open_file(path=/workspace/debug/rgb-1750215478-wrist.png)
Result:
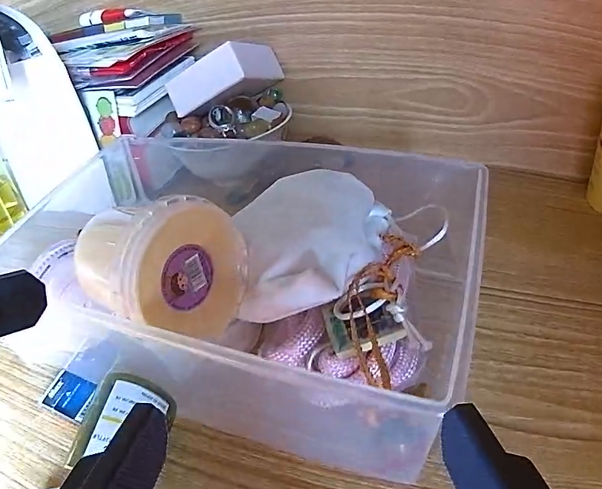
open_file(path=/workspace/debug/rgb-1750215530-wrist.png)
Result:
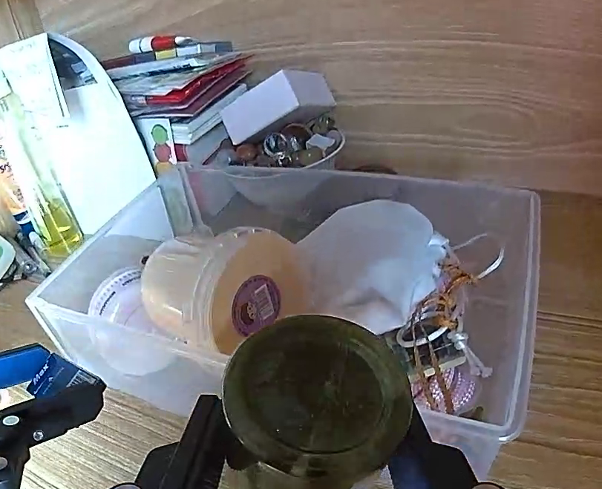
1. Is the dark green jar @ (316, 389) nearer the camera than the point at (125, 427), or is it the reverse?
the dark green jar @ (316, 389)
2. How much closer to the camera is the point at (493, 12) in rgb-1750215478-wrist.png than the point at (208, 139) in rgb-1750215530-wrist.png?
8.2 cm
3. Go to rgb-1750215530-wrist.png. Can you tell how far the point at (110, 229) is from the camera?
28.3 cm
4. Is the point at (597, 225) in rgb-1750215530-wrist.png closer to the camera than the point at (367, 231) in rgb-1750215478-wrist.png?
no
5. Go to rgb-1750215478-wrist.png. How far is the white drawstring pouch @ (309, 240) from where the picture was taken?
19.1 cm
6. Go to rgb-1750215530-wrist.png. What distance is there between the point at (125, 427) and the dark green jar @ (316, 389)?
19.8 cm
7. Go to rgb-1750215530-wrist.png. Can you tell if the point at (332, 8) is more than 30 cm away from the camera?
yes
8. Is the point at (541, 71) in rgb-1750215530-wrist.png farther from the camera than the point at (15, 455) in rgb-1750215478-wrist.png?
yes
